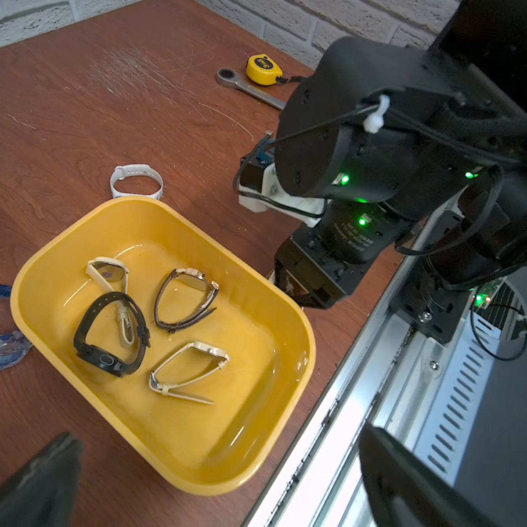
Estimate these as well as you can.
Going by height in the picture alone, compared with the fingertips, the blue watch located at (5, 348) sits higher.
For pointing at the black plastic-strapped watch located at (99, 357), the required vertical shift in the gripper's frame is down.
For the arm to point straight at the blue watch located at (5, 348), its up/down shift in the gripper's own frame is 8.4 centimeters down.
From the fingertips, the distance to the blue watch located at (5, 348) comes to 24.7 centimeters.
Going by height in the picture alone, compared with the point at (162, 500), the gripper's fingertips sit higher.
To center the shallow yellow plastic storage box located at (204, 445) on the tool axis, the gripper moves 1.7 centimeters to the left and 15.8 centimeters down.
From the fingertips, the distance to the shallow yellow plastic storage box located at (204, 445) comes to 18.9 centimeters.
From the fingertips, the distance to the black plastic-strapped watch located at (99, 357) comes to 20.8 centimeters.
